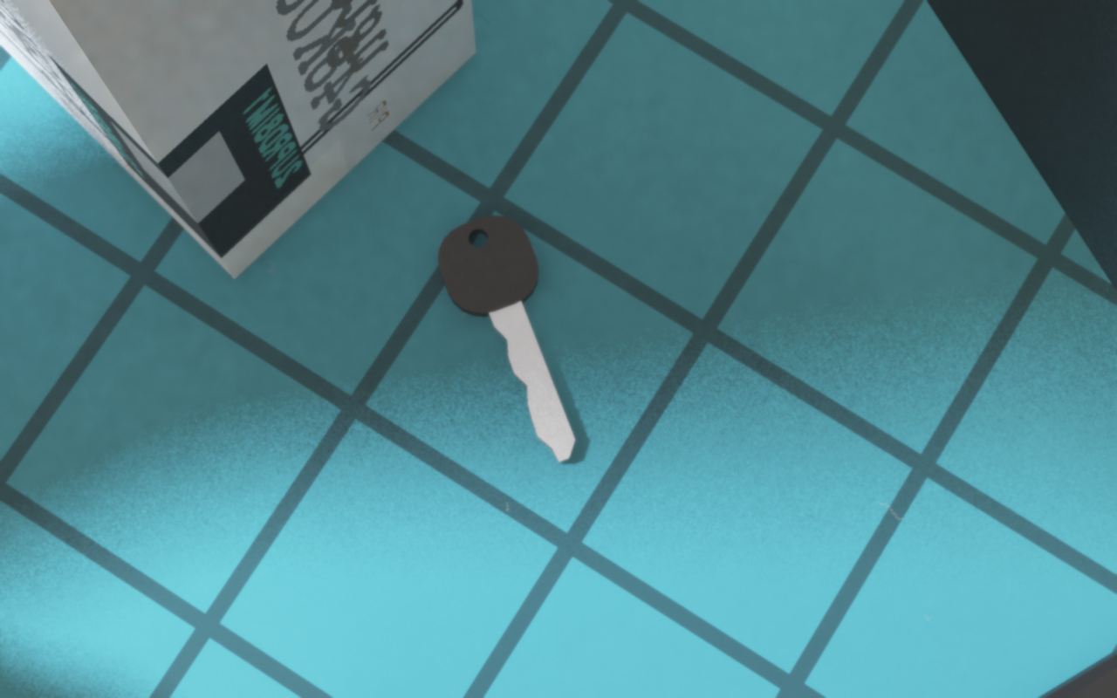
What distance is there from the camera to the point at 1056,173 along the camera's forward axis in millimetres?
284

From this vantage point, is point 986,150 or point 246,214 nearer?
point 246,214

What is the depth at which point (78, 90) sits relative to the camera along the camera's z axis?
31.4 centimetres

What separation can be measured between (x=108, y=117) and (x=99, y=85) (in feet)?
0.116

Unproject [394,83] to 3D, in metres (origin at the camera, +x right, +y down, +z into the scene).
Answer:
(-0.032, -0.052, 0.362)

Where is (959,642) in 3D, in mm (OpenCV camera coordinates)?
(80, 58, 365)

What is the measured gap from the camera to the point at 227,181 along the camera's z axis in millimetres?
331

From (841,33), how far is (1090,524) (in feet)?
0.376

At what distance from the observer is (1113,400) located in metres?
0.375

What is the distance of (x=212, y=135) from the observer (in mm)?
310

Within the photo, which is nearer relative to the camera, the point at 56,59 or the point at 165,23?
the point at 165,23

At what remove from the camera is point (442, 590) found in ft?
1.201

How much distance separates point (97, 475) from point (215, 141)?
0.296 feet

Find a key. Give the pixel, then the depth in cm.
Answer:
(502, 297), 37.4 cm

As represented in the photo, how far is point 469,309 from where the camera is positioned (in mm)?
374

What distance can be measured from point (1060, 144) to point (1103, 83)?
2.4cm

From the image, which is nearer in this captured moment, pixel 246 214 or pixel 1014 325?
pixel 246 214

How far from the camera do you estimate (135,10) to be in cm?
25.4
